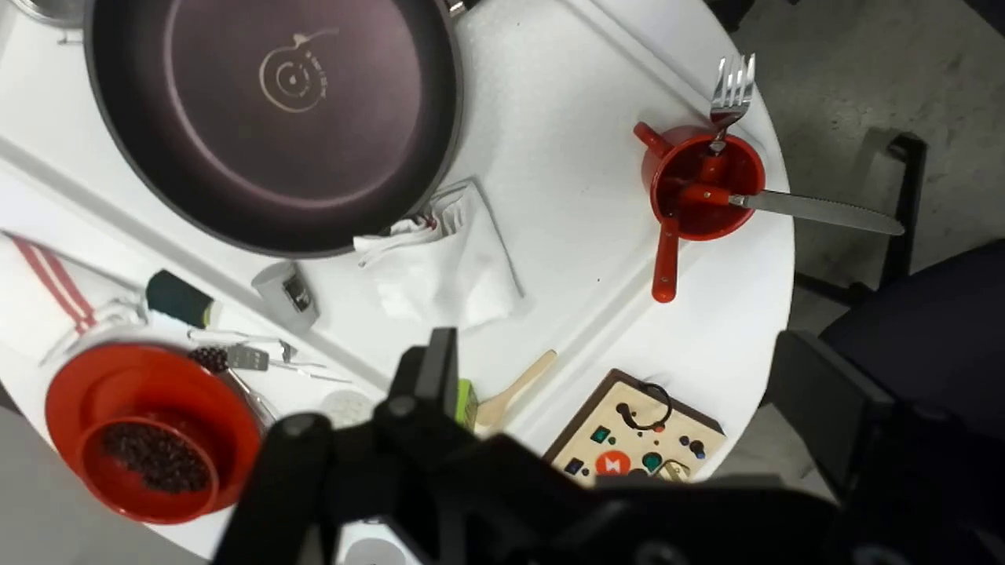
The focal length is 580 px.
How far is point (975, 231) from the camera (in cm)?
130.0
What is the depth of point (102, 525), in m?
1.319
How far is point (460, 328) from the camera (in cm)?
58.5
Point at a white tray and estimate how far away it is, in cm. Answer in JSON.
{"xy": [573, 172], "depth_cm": 54.6}
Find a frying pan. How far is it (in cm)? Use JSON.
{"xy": [275, 140], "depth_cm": 55.0}
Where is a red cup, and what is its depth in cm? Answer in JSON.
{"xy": [748, 168], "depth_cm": 46.6}
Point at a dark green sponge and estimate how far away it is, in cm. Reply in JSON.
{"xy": [175, 298], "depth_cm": 61.7}
